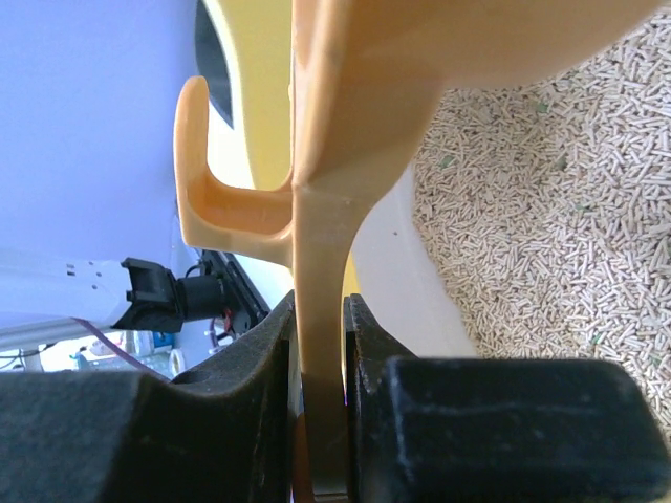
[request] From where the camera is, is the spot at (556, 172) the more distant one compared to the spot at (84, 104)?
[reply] No
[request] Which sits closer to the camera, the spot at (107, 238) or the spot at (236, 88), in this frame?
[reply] The spot at (236, 88)
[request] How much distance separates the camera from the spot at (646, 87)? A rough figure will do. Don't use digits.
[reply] Fifteen centimetres
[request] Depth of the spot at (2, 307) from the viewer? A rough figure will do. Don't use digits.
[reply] Forty-one centimetres
